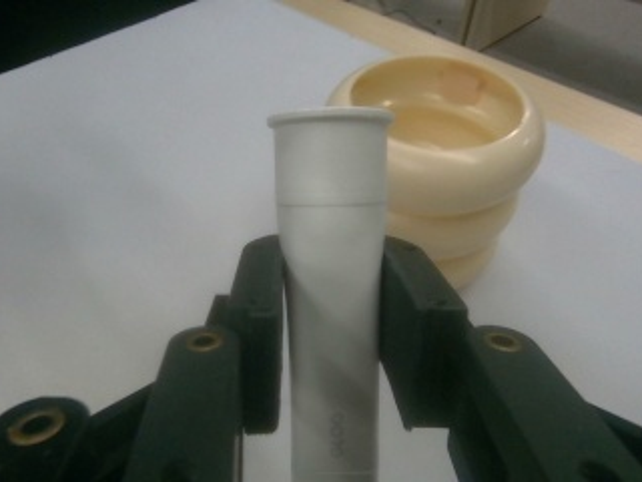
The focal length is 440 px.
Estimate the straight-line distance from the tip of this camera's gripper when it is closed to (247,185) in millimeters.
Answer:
216

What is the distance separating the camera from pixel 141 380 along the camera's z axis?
0.220 m

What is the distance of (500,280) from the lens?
10.44 inches

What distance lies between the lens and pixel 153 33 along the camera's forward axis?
0.468m

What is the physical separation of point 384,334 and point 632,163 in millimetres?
335

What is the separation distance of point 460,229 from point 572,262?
109mm

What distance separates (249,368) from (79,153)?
341 mm

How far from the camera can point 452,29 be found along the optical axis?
1.849 meters

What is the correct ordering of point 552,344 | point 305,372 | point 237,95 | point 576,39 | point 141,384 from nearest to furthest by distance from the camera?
point 305,372, point 141,384, point 552,344, point 237,95, point 576,39

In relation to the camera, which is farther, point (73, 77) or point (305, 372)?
point (73, 77)

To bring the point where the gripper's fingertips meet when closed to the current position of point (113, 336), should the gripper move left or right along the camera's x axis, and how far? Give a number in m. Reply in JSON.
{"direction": "left", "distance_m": 0.117}

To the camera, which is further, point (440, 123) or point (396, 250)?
point (440, 123)

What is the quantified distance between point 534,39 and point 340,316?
211.4 cm

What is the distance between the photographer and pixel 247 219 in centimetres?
29.5

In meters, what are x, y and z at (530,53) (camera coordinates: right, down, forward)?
(0.815, -0.734, 1.756)

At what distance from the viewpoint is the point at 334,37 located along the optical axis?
46.1cm

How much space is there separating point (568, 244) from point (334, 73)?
0.253 m

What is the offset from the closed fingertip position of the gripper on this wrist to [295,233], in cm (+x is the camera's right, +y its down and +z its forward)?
(-0.5, -0.8, -3.5)

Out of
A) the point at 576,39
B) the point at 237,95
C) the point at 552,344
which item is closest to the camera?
the point at 552,344

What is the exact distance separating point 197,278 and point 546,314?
202mm

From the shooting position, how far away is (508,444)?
0.053 m

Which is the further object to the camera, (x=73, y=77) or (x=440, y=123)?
(x=73, y=77)

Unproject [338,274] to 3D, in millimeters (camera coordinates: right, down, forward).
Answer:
(3, 6, 78)

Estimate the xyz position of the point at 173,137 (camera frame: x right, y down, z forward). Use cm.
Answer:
(-12.2, -8.6, 35.3)

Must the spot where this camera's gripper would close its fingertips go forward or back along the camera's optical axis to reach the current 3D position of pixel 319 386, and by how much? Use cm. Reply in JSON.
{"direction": "back", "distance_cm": 3.0}

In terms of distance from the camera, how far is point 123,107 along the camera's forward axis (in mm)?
380

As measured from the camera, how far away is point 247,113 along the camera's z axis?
0.375m
